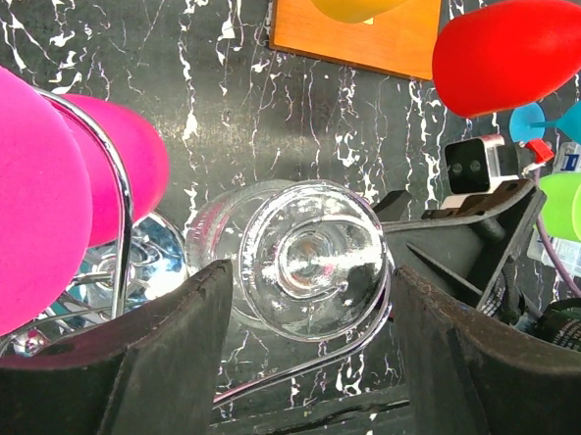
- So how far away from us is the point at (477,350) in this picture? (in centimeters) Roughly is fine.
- around 7 centimeters
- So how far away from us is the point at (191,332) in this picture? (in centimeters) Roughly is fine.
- around 10 centimeters
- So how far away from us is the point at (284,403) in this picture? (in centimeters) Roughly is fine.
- around 53 centimeters
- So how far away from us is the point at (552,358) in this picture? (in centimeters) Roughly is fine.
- around 6 centimeters
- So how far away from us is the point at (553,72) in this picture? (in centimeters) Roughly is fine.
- around 28 centimeters
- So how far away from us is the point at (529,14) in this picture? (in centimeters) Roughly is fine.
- around 27 centimeters
